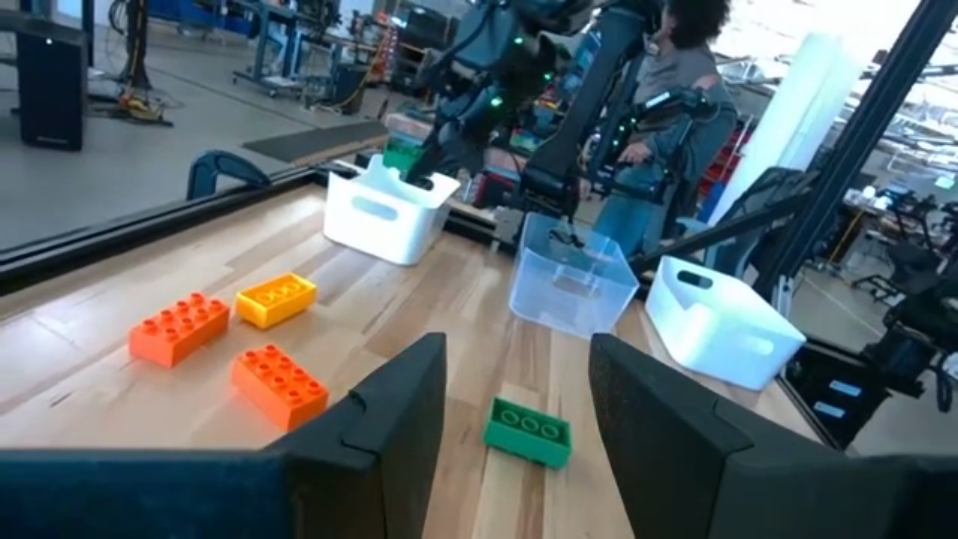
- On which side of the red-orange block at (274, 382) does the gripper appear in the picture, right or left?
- Right
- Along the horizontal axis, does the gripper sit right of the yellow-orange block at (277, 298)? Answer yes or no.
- Yes
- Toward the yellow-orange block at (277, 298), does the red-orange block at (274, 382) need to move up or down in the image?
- Up
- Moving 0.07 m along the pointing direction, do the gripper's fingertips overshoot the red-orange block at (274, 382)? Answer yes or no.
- No
